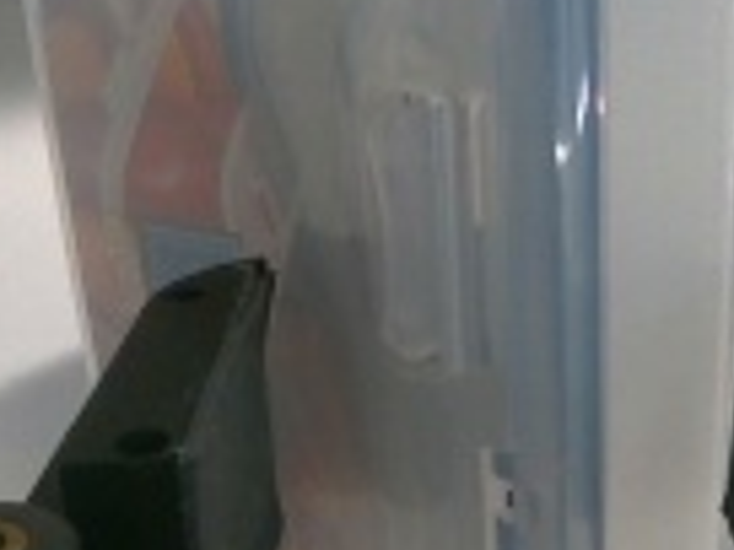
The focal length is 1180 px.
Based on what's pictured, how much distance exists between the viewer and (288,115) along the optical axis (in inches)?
4.52

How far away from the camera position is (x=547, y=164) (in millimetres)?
96

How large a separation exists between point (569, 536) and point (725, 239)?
43 mm

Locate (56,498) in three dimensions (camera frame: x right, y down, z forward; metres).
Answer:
(-0.022, 0.016, 0.082)

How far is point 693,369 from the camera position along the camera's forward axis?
0.418 feet

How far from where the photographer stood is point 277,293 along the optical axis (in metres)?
0.125

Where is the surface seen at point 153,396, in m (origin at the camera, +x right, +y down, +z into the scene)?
(-0.016, 0.009, 0.090)

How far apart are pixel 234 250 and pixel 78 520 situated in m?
0.054

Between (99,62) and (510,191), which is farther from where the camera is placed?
(99,62)

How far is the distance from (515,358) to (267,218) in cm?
3.4

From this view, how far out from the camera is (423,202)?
0.339ft

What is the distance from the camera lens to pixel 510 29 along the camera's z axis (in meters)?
0.094

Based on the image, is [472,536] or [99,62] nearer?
[472,536]

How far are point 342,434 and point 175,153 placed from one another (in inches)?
1.45

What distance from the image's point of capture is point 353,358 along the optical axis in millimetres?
118

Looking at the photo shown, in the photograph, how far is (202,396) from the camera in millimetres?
89

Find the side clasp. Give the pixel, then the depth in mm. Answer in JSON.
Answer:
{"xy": [434, 229], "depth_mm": 103}
